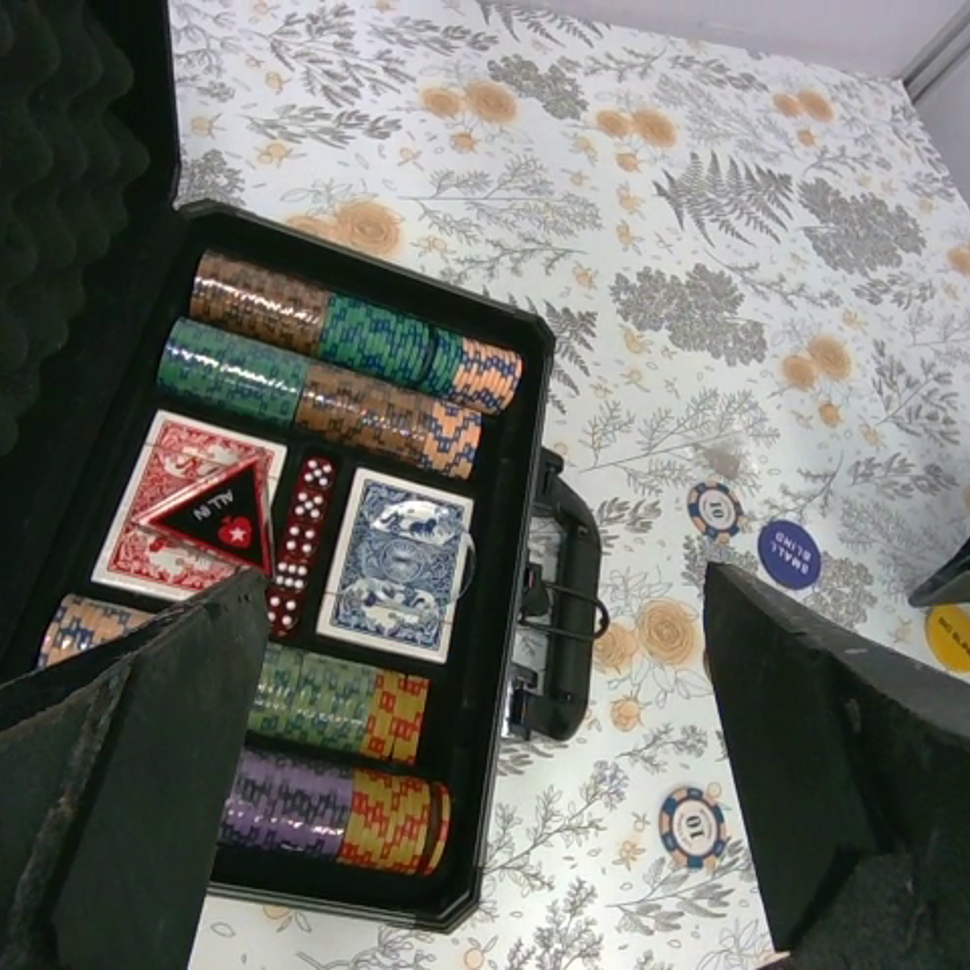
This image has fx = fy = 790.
Give the straight-line distance between the black case at x=33, y=221 and the tool tip. Report lengths in metres. Return JSON. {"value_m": 0.253}
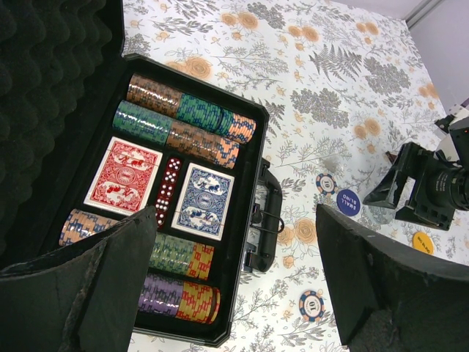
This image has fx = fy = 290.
Give the straight-line distance between the black case at x=78, y=131 and the tool tip. Report lengths in metres. Return JSON. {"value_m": 0.247}
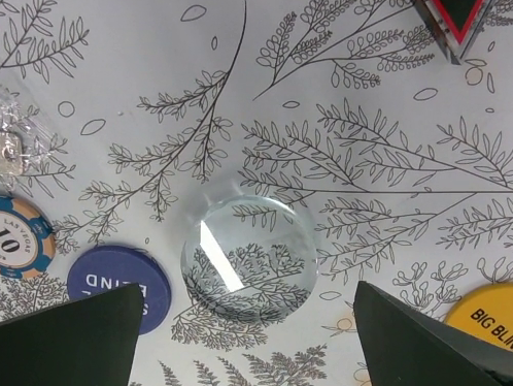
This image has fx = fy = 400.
Give the straight-line distance between the yellow BIG BLIND button and the tool tip. Report lengths in metres. Return JSON. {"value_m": 0.120}
